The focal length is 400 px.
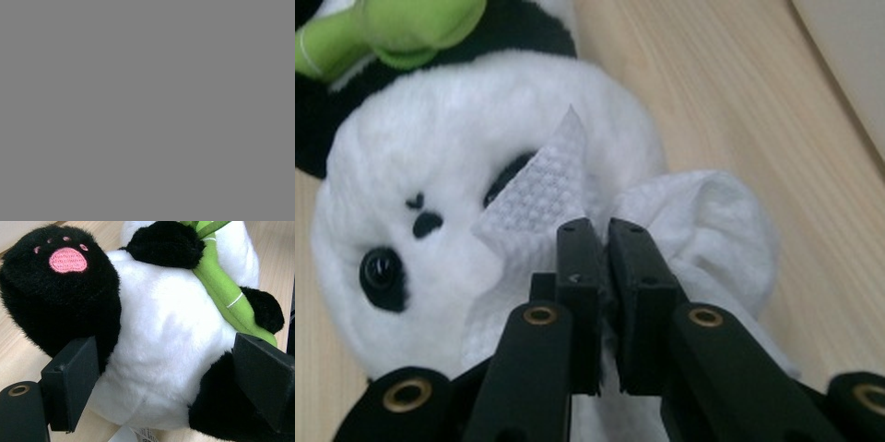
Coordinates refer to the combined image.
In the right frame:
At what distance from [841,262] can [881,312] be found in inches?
1.00

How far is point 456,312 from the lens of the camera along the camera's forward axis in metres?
0.112

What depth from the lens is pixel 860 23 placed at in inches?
7.91

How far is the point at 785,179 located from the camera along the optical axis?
214 millimetres

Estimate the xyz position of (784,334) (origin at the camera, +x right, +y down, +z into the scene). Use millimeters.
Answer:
(85, 50, 183)

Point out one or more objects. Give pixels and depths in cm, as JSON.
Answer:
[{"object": "white wipe", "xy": [531, 195], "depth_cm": 11.1}]

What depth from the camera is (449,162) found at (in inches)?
5.00

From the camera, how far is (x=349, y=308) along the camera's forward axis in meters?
0.137

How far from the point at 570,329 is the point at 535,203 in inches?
2.08

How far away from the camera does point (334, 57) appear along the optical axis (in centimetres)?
13.5

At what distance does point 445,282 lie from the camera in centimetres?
11.1

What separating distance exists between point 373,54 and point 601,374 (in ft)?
0.429

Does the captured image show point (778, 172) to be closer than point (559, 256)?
No

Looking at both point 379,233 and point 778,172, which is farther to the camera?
point 778,172

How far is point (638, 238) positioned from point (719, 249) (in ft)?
0.094

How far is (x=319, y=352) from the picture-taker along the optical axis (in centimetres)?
19.2

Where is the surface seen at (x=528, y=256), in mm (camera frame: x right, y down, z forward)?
(-17, 10, 106)

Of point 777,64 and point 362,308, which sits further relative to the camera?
point 777,64
